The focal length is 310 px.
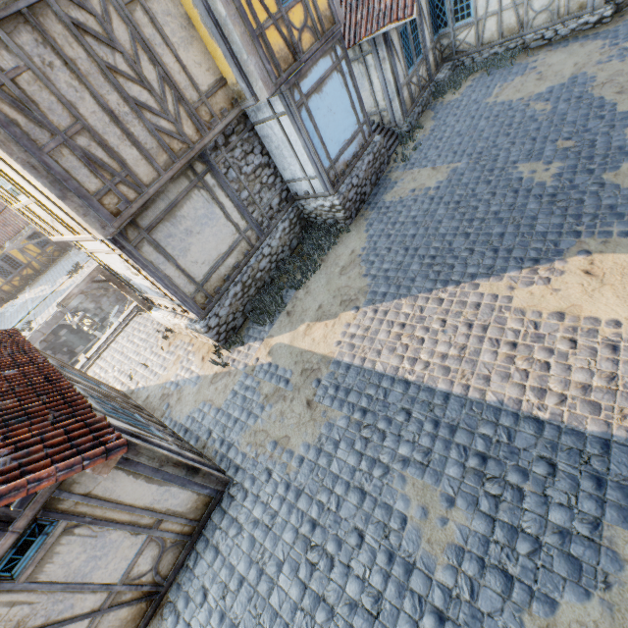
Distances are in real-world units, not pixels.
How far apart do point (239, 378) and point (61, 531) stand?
4.20 meters

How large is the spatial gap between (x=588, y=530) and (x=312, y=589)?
12.0 ft

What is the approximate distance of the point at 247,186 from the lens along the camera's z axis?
8.78 metres

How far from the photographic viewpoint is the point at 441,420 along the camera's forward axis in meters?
5.15

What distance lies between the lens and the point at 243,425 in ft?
22.6

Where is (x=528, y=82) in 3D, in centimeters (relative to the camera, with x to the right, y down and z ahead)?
(696, -750, 1020)

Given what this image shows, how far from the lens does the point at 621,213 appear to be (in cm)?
595

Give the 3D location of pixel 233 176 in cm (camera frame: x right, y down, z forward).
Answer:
(-217, -370, 842)

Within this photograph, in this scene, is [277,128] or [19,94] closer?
[19,94]

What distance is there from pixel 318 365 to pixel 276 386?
3.60 ft

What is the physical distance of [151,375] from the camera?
963cm

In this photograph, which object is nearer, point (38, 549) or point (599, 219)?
point (38, 549)

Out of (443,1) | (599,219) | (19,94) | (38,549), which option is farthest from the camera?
(443,1)

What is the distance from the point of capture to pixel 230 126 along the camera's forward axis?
8.14 m

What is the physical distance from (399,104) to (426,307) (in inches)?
338

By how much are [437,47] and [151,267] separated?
1405 cm

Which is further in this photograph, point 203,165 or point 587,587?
point 203,165

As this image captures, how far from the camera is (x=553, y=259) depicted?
600cm

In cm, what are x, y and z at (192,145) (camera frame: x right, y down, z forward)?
(-264, -367, 685)

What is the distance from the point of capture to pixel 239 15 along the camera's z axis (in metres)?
6.34

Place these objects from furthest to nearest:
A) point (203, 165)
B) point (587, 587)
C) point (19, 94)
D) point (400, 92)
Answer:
point (400, 92) → point (203, 165) → point (19, 94) → point (587, 587)

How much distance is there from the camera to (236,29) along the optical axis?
6.35 m

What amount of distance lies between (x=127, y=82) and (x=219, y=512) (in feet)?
26.8
